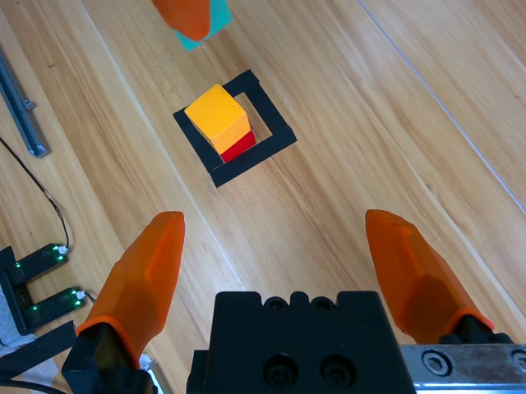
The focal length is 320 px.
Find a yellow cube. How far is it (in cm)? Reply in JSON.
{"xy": [216, 114], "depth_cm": 27.6}
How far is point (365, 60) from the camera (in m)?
0.364
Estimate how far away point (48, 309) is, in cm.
32.6
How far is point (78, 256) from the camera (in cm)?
34.5
